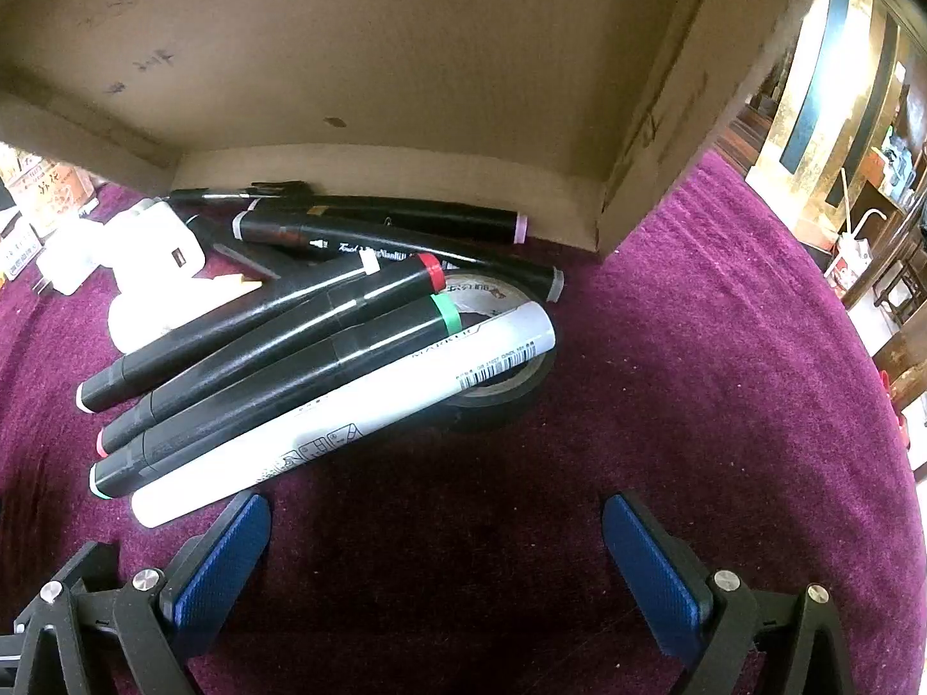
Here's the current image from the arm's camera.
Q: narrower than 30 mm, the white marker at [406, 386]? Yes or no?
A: yes
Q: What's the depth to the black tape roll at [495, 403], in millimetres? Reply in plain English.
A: The distance from the camera to the black tape roll at [495, 403] is 111 mm.
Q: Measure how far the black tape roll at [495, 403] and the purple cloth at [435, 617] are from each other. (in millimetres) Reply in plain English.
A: The black tape roll at [495, 403] and the purple cloth at [435, 617] are 63 mm apart.
